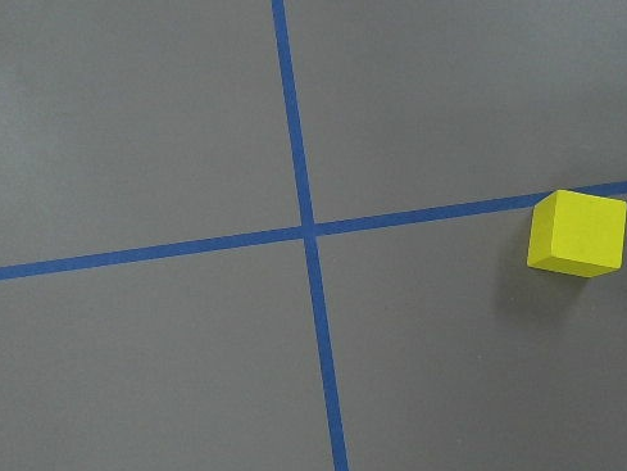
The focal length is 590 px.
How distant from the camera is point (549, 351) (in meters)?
0.45

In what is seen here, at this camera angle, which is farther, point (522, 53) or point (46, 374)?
point (522, 53)

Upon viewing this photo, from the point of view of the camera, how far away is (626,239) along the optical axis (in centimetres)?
46.1

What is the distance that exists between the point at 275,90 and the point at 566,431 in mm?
348

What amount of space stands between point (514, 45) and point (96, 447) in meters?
0.46

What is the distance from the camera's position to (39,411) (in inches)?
17.86

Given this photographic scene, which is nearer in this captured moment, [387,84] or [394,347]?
[394,347]

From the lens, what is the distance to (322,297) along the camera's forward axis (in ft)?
1.51

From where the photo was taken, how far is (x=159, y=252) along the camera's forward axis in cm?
47.1

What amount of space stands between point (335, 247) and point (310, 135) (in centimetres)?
9.4

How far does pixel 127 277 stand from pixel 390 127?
24.1cm

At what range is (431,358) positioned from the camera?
451 mm

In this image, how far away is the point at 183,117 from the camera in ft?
1.60

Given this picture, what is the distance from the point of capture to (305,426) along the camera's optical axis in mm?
445

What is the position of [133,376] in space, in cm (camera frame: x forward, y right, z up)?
(45.5, -13.7, -10.8)

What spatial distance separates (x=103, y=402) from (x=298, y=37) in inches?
12.96

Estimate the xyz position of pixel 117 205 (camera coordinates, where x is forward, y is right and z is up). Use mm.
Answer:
(478, -157, 24)

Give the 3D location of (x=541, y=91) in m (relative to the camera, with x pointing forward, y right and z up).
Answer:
(0.483, 0.186, 0.117)

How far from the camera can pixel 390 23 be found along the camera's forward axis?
0.50 m

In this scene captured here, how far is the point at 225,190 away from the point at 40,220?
0.489 feet

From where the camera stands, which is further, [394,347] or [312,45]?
[312,45]
